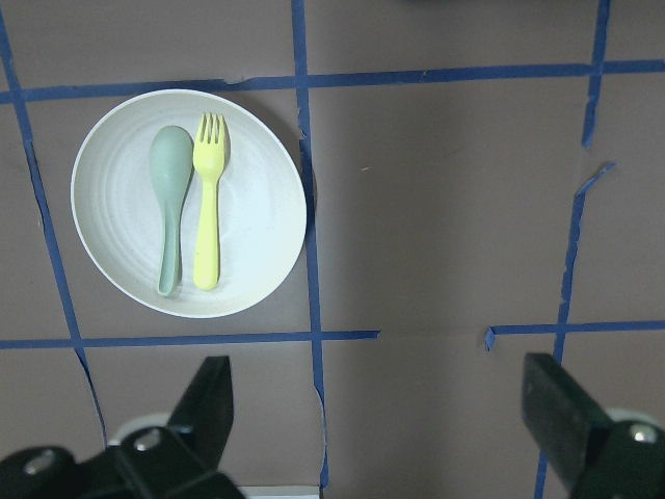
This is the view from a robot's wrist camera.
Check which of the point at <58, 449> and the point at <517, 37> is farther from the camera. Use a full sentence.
As for the point at <58, 449> and the point at <517, 37>, the farther away is the point at <517, 37>.
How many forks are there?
There is one fork.
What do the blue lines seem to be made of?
They seem to be made of adhesive tape.
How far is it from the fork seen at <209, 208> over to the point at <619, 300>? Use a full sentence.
A straight line from the fork seen at <209, 208> to the point at <619, 300> would be 39.1 cm long.
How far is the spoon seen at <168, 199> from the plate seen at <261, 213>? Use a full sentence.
The straight-line distance between the spoon seen at <168, 199> and the plate seen at <261, 213> is 8.0 cm.
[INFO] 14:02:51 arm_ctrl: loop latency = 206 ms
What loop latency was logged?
The logged loop latency was 206 ms.
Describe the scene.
A white plate holding a pale green spoon and a yellow fork sits on a grey-brown surface marked with blue lines. Dark gripper fingers are visible at the lower left and lower right.
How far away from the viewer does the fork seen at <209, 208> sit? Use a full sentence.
From the look of it, the fork seen at <209, 208> is 42.4 cm from the camera.
